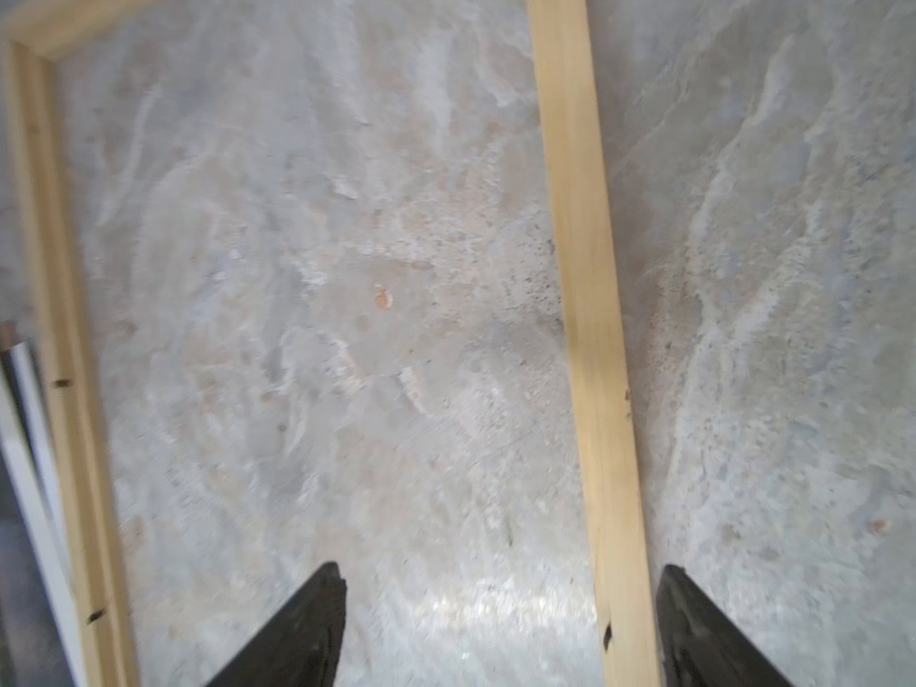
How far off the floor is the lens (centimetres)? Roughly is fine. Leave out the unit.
16
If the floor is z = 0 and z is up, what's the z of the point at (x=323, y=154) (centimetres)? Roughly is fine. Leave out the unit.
0
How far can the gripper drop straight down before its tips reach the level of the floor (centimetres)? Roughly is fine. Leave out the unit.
7
